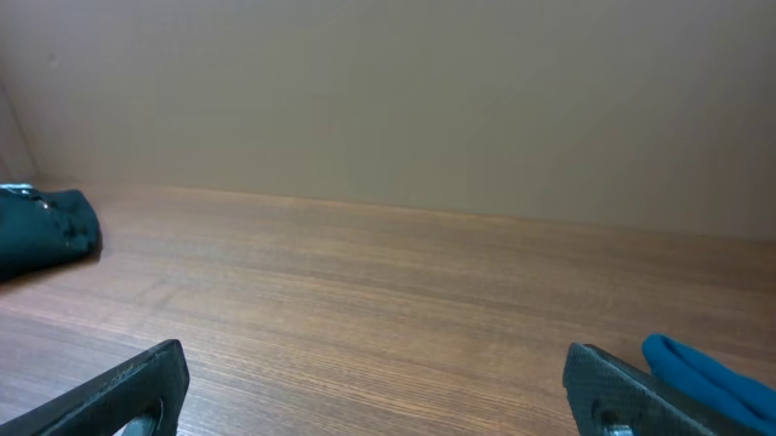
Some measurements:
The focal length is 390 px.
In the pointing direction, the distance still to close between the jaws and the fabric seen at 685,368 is 15.7 centimetres.
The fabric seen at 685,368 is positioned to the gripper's right.
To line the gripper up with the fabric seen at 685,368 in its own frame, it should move 23.4 centimetres right and 16.3 centimetres down.
